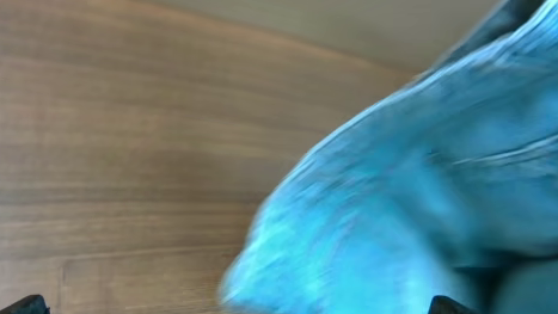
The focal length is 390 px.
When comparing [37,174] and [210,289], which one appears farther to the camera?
[210,289]

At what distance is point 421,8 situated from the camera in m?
0.51

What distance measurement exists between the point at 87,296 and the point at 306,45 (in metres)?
0.40

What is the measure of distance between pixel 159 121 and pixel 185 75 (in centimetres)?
6.6

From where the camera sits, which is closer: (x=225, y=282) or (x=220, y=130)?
(x=225, y=282)

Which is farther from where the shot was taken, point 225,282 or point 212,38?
point 212,38

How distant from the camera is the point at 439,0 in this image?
0.50 metres

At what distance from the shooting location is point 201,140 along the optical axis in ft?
1.29

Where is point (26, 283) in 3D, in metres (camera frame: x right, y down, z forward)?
(-0.189, 0.095, 0.267)

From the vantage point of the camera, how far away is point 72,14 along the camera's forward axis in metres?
0.37

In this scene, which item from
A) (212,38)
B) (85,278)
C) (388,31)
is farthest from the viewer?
(388,31)

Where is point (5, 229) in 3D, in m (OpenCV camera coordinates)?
(-0.209, 0.055, 0.273)

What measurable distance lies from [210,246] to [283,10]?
29.4cm

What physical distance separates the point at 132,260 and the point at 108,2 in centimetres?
27.0

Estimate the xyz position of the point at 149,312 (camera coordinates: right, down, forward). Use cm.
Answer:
(-10.7, 12.8, 30.5)

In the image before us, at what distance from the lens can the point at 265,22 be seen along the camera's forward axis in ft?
1.61

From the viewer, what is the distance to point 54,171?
308 mm

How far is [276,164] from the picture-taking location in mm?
432

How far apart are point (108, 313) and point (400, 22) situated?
48.3 centimetres

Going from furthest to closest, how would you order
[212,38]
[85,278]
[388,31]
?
1. [388,31]
2. [212,38]
3. [85,278]

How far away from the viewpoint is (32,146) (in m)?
0.31

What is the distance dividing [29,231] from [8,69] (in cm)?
14.6

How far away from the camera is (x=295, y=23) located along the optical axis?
50.0 centimetres
